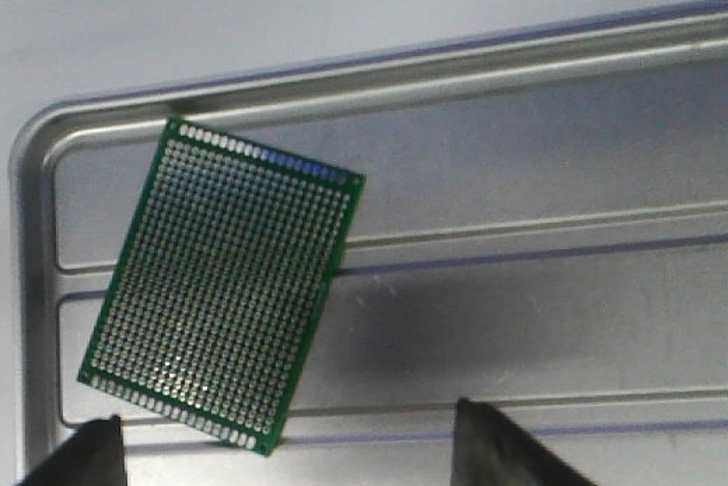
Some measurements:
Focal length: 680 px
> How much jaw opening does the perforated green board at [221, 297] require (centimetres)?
Approx. 5.9 centimetres
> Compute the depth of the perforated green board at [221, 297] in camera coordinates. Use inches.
Approx. 7.4 inches
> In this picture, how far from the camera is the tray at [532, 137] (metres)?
Approx. 0.173 metres
